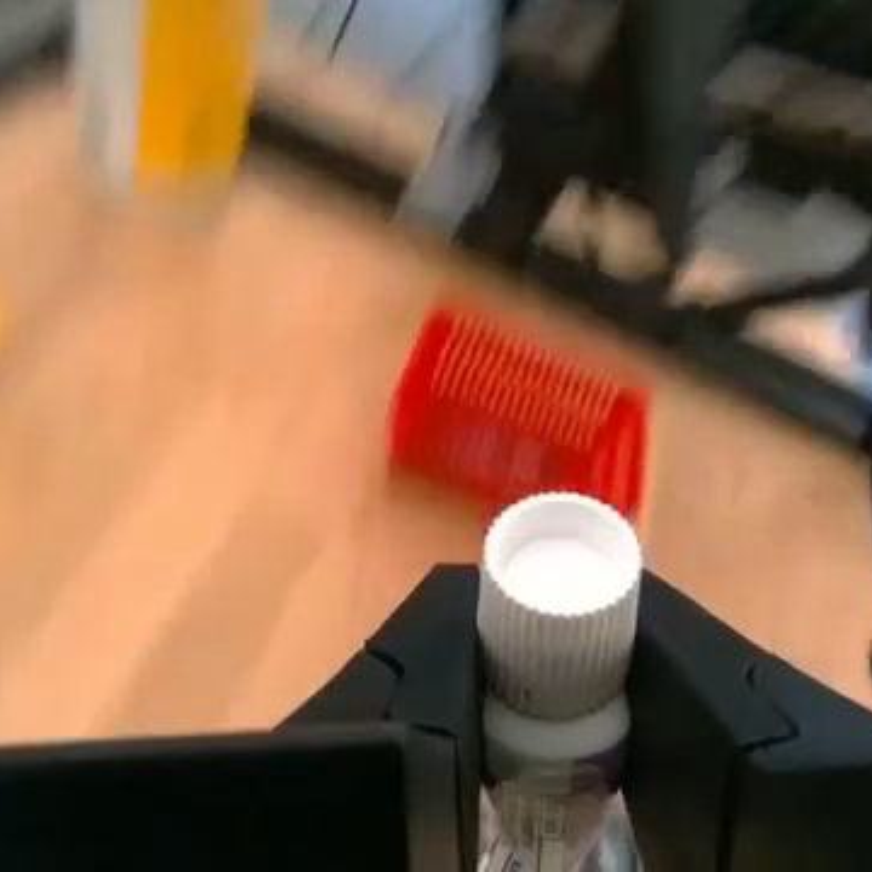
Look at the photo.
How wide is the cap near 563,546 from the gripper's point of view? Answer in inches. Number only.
0.6
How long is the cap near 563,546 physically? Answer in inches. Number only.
0.9
